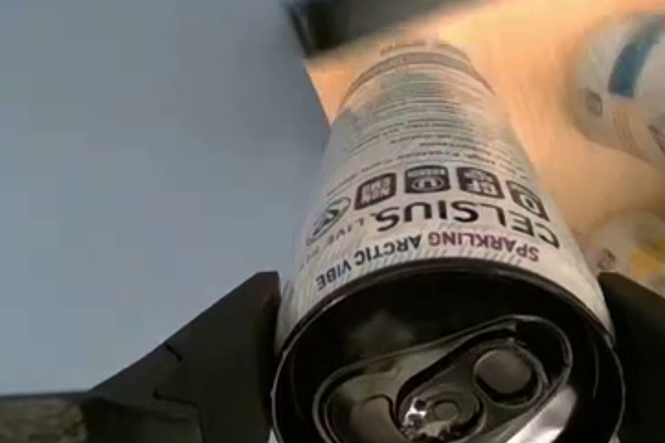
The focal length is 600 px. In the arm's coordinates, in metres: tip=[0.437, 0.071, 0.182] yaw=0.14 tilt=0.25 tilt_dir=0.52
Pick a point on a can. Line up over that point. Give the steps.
Can: at (439, 309)
Spot straight below the gripper: (446, 303)
Offset right in the image ≈ -0.009 m
Offset up in the image ≈ 0.011 m
Image right, in the arm's axes = (cos(yaw), sin(yaw)) = (cos(0.14), sin(0.14)) = (0.990, 0.140)
Image up, in the arm's axes = (-sin(yaw), cos(yaw)) = (-0.140, 0.990)
Move = offset right × image right + offset up × image up = -0.009 × (0.990, 0.140) + 0.011 × (-0.140, 0.990) = (-0.010, 0.010) m
Target = tip + move = (0.437, 0.071) + (-0.010, 0.010) = (0.427, 0.081) m
Length of the move = √((-0.010)² + 0.010²) = 0.014 m
Already lined up (within 0.02 m)? 0.014 < 0.02, so yes
